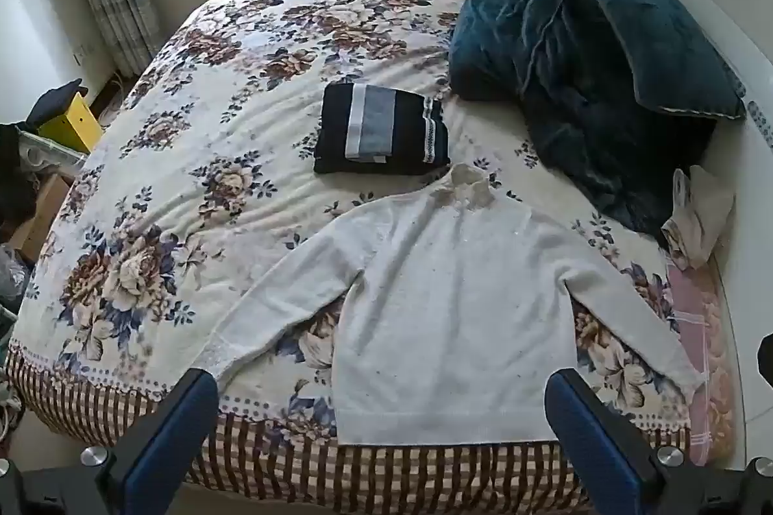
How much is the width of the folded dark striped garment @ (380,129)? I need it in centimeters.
31.0 cm

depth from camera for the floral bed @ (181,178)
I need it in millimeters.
Close to 927 mm.

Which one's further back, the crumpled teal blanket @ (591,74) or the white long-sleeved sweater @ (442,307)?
I think the crumpled teal blanket.

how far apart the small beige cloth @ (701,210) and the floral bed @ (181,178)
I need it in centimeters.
Best guess: 137.2 cm.

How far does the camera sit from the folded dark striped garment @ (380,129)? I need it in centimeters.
Close to 89.8 cm.

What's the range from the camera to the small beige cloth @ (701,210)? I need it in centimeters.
The depth is 78.6 cm.

